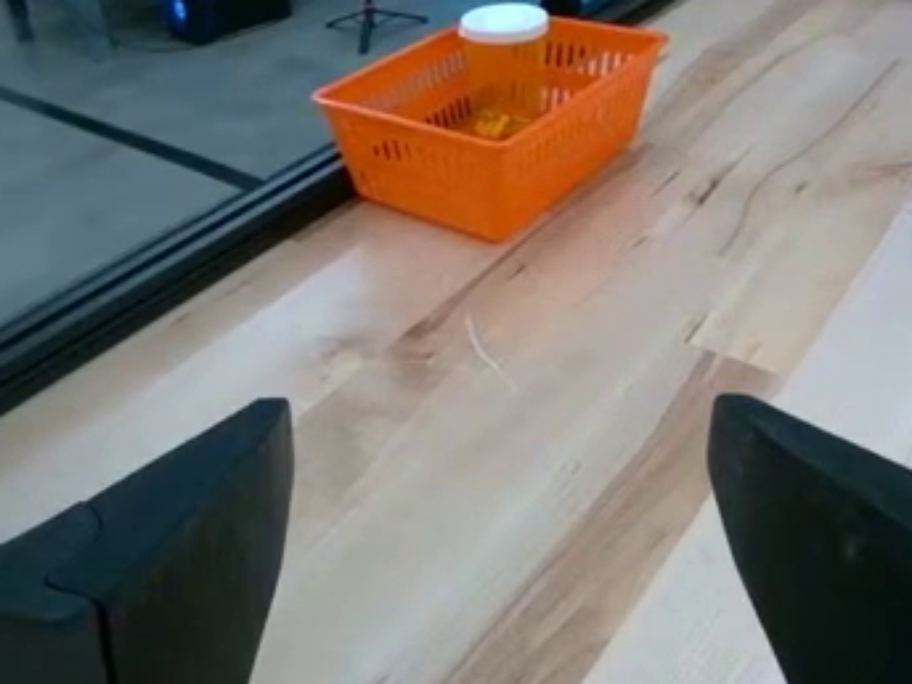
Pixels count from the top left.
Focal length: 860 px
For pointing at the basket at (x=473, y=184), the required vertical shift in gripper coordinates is down.
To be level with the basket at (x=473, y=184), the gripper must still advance 27 cm.
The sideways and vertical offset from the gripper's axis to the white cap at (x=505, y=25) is 3 cm right and 3 cm up.
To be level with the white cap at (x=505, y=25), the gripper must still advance 35 cm.
